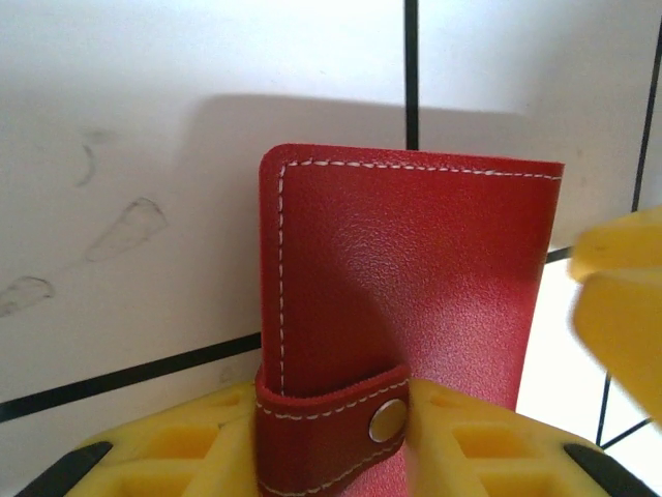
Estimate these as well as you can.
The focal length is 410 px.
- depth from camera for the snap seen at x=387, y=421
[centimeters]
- 8.1 centimeters.
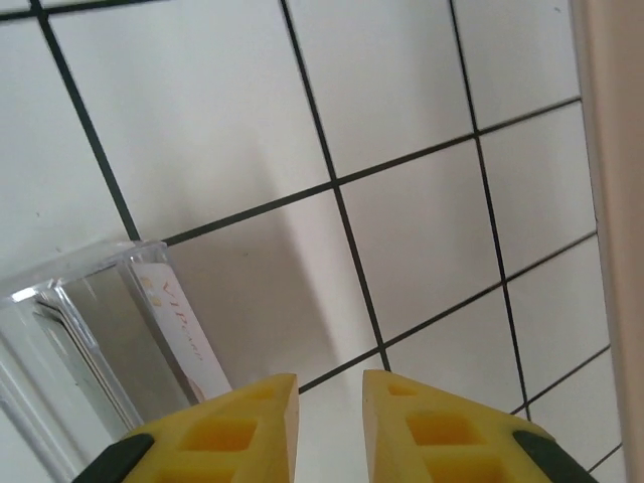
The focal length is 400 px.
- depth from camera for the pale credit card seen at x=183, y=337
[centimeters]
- 13.7 centimeters.
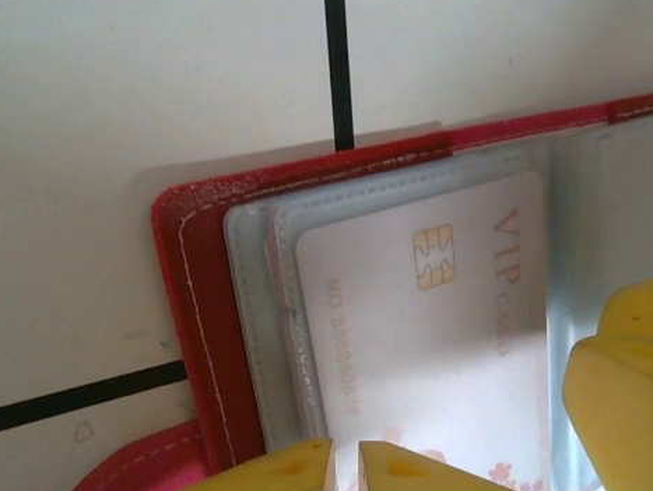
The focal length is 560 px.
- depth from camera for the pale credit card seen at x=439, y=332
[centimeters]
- 10.6 centimeters.
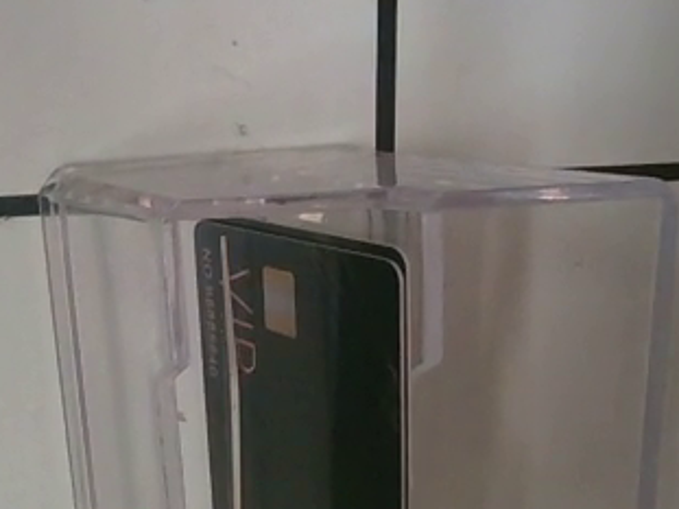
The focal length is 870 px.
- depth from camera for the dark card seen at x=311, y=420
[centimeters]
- 13.8 centimeters.
